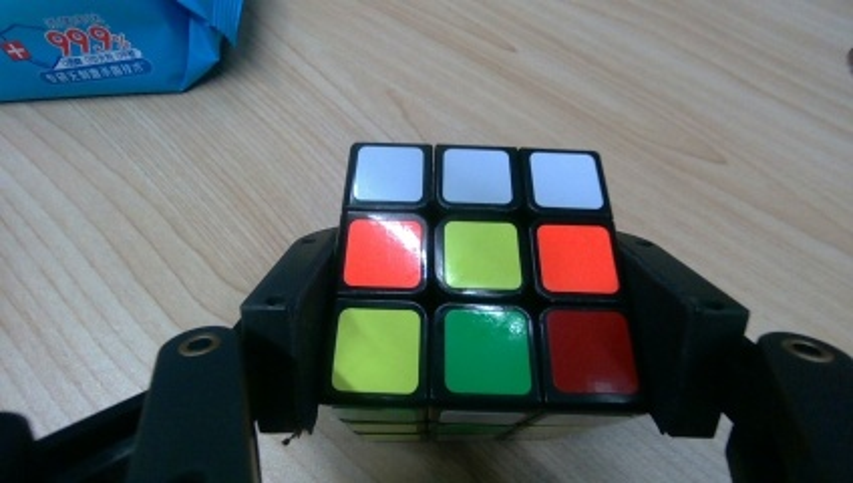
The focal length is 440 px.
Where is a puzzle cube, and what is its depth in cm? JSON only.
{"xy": [479, 272], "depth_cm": 8.5}
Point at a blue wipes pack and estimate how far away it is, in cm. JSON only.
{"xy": [103, 49], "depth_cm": 16.1}
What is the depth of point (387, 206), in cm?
9.3
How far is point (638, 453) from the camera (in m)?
0.118
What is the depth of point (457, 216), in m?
0.092
